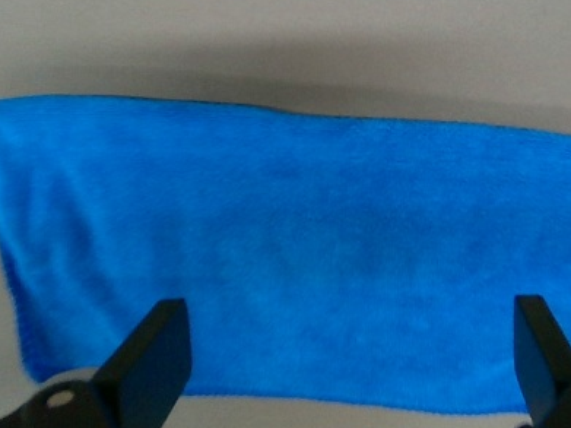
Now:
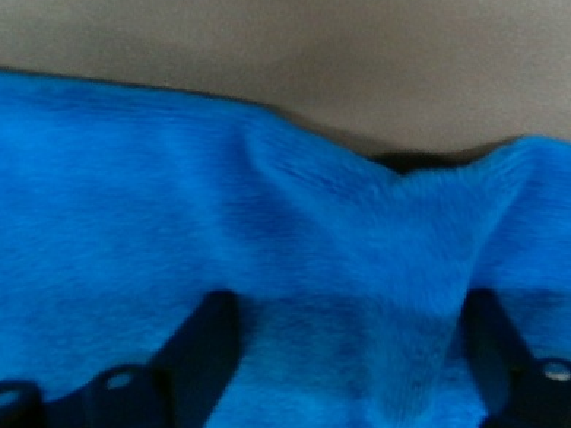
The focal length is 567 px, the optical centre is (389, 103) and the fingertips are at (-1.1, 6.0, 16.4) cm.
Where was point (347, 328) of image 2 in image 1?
[332, 230]
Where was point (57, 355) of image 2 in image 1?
[171, 256]
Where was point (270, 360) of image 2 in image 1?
[290, 252]
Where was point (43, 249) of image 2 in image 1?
[161, 195]
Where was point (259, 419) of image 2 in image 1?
[286, 292]
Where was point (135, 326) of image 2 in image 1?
[212, 237]
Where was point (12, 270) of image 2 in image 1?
[145, 208]
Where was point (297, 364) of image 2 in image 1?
[305, 253]
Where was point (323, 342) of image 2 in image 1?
[318, 239]
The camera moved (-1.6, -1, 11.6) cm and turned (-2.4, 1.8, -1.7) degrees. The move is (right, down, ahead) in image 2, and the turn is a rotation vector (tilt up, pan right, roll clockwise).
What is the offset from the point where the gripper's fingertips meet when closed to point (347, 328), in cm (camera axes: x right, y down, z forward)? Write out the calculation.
In image 1: (332, 230)
Lens distortion: small
With the camera's turn undone = (332, 230) rotated by (2.4, -1.8, 1.7) degrees = (311, 204)
Parallax in y = 204 − 328 = -124 px
Pixels from centre = 204 − 103 = 101 px
Depth = (focal length × move down − pixels from centre × move ahead) / parallax = (567 × (-1) − 101 × 11.6) / (-124) = (-567 − 1171.6) / (-124) = -1738.6 / (-124) = 14.0 cm
Right of the camera = (x − centre x) × depth / focal length = (347 − 389) × 14.0 / 567 = -1.0 cm
Down from the camera = (y − centre y) × depth / focal length = (328 − 103) × 14.0 / 567 = 5.6 cm
From the fingertips = (right, down, depth) − fingertips = (-1.0, 5.6, 14.0) − (-1.1, 6.0, 16.4) = (0.1, -0.4, -2.4) cm
Between the fingers? yes
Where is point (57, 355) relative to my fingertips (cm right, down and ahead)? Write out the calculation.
In image 1: (171, 256)
Lens distortion: small
With the camera's turn undone = (171, 256) rotated by (2.4, -1.8, 1.7) degrees = (149, 226)
Parallax in y = 226 − 355 = -129 px
Pixels from centre = 226 − 103 = 123 px
Depth = (focal length × move down − pixels from centre × move ahead) / parallax = (567 × (-1) − 123 × 11.6) / (-129) = (-567 − 1426.8) / (-129) = -1993.8 / (-129) = 15.5 cm
Right of the camera ≈ -9.2 cm
Down from the camera ≈ 7.0 cm
From the fingertips = (right, down, depth) − fingertips = (-9.2, 7.0, 15.5) − (-1.1, 6.0, 16.4) = (-8.1, 1.0, -0.9) cm
Between the fingers? no
